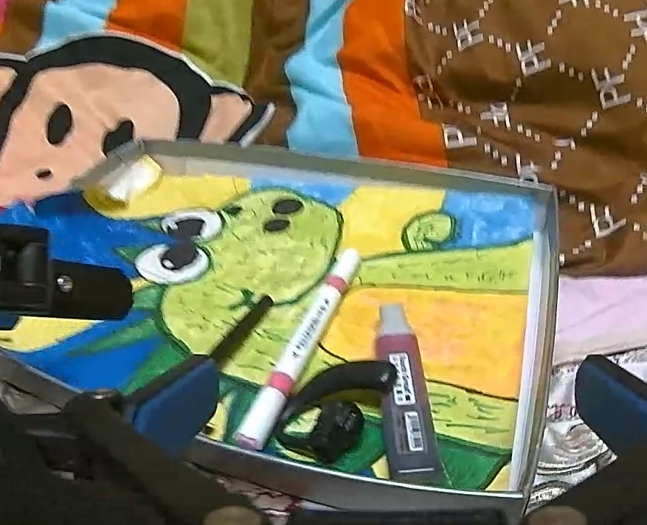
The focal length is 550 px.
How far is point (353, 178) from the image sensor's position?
0.374 m

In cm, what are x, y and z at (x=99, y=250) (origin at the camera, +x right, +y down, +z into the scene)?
(-14.4, -0.7, 33.8)

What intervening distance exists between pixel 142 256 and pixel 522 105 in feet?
0.998

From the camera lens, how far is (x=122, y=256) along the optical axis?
32.9 centimetres

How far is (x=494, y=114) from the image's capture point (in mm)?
411

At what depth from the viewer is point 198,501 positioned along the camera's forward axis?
6.4cm

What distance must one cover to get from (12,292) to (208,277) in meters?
0.175

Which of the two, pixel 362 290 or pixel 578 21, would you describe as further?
pixel 578 21

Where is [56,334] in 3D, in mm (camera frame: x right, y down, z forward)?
(-143, 38, 272)

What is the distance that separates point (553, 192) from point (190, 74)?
364mm

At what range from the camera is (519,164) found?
36.3 centimetres

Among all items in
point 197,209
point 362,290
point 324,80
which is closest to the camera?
point 362,290

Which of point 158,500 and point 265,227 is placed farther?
point 265,227

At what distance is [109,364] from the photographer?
0.250 meters

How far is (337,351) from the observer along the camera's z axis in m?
0.246

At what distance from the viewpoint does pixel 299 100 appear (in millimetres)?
459

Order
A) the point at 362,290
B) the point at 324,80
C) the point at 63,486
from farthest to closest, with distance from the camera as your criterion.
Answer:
the point at 324,80 → the point at 362,290 → the point at 63,486

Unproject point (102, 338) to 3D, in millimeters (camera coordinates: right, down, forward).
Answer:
(-114, 39, 269)

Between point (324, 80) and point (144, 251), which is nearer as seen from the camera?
point (144, 251)

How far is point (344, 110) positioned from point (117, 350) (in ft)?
0.871

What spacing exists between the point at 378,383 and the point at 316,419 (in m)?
0.028

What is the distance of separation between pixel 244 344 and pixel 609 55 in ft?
1.118

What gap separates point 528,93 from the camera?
1.330 ft
